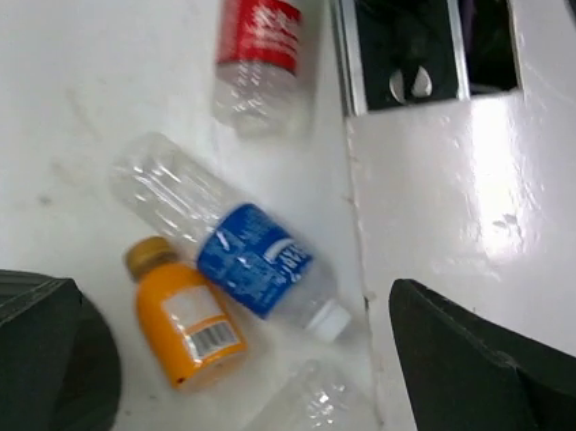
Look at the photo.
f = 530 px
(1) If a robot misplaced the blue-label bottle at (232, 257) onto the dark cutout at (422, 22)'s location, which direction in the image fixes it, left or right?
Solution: left
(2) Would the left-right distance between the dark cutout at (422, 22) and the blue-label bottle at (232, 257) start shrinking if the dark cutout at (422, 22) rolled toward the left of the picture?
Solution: yes
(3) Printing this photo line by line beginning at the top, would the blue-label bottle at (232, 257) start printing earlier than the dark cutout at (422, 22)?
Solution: no
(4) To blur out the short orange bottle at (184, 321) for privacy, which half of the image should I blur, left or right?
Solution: left
